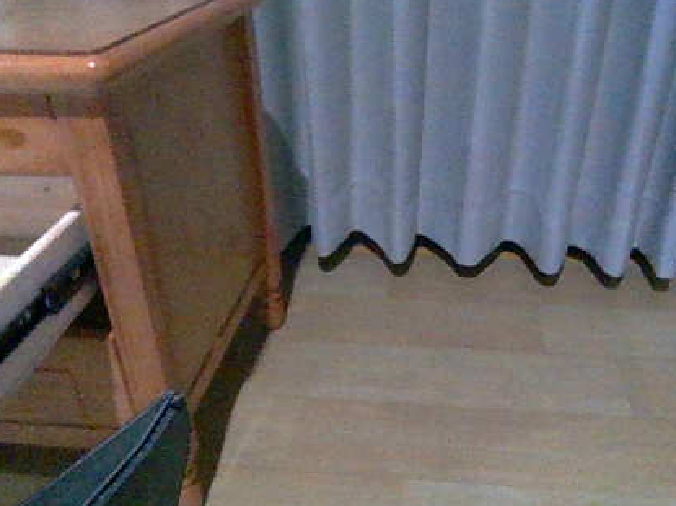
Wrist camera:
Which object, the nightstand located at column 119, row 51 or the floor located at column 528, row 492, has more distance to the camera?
The floor is farther.

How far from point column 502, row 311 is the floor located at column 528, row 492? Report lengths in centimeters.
Close to 36.9 cm.

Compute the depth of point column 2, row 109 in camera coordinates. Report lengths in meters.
Approximately 0.500 m.

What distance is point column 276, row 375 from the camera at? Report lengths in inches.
That's 36.8 in.

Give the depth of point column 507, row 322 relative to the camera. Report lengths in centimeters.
The camera is 101.9 cm from point column 507, row 322.

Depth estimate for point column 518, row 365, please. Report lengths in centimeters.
That's 93.0 cm.

